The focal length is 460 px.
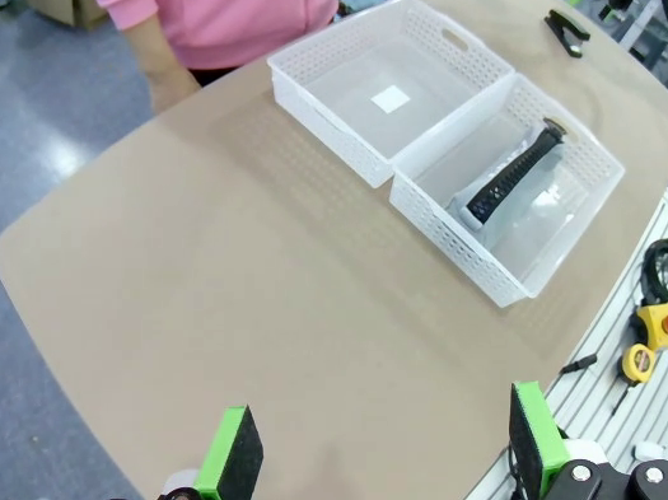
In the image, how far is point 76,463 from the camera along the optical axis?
1140mm

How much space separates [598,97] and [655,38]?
201.6 centimetres

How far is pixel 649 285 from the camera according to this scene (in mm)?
717

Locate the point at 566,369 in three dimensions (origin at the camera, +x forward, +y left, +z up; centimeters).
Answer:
(63.8, -36.2, -18.3)

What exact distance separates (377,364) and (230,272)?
0.19m

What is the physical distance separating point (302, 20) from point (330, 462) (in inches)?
26.98

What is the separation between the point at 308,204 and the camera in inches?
21.85

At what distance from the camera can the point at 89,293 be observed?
47.2 cm

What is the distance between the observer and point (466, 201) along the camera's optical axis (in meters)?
0.52

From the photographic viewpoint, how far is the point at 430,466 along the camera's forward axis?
0.44 meters

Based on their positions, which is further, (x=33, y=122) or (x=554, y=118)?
(x=33, y=122)

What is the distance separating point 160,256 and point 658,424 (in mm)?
823

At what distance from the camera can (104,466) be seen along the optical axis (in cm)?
115.3

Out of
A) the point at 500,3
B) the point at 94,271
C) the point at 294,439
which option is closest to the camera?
the point at 294,439

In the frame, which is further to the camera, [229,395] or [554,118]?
[554,118]

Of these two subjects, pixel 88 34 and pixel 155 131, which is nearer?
pixel 155 131

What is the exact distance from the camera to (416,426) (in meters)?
0.46

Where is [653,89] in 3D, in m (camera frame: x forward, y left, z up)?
(0.801, -0.695, 0.365)

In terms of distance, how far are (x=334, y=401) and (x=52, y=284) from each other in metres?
0.35

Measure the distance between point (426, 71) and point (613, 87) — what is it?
42.4cm

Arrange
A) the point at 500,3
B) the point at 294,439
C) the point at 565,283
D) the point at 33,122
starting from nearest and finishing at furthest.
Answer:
the point at 294,439
the point at 565,283
the point at 500,3
the point at 33,122

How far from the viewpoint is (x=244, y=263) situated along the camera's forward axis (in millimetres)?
512

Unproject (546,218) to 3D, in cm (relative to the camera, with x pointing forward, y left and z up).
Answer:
(59.6, -29.5, 4.7)
